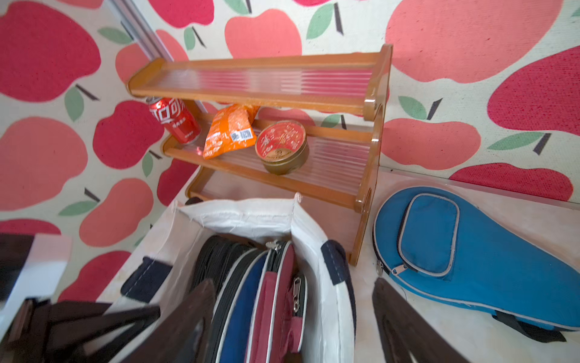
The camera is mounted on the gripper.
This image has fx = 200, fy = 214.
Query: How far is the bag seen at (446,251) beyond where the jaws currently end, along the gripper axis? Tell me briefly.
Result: 7.6 in along the approach axis.
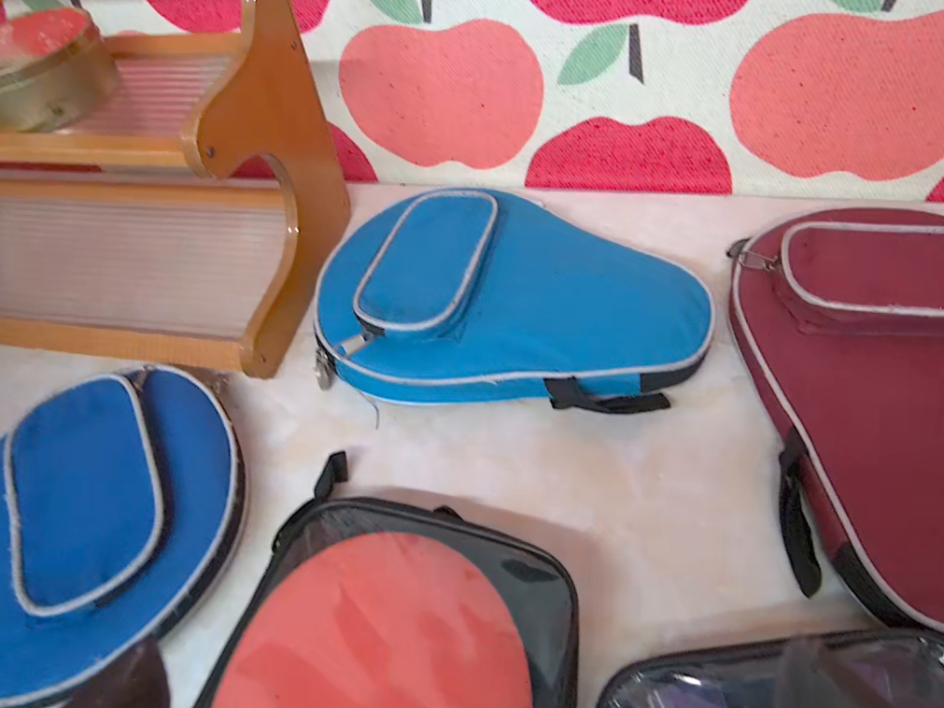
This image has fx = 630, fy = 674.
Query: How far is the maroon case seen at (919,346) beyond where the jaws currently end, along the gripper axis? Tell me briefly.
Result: 10.3 in along the approach axis.
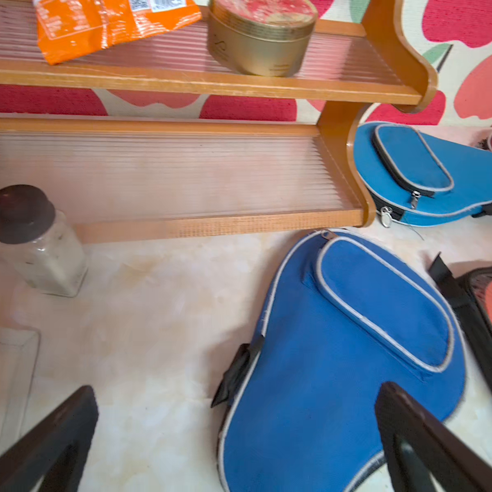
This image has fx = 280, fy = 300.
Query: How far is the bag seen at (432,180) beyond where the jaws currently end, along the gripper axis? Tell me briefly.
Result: 12.4 in along the approach axis.
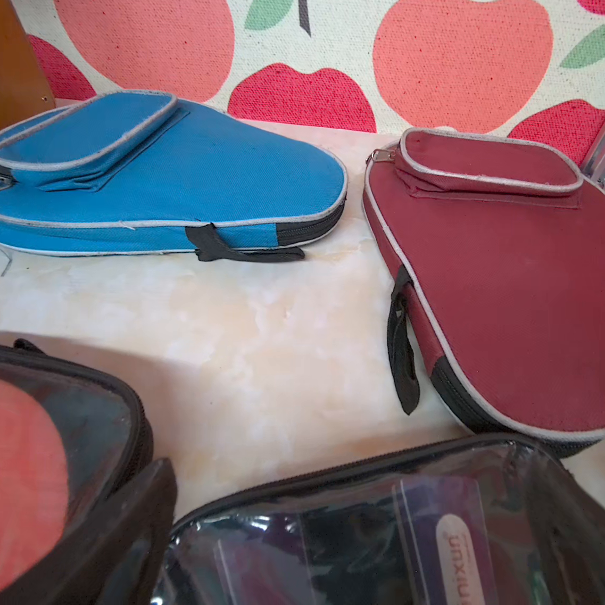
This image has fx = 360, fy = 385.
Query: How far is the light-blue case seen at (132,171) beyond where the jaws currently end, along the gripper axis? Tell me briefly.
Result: 7.4 in along the approach axis.
